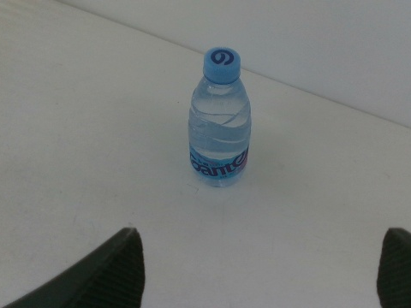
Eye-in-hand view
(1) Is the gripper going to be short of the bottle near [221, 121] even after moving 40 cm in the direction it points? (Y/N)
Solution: N
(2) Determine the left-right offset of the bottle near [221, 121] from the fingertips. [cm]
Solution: Should be 2.4 cm to the left.
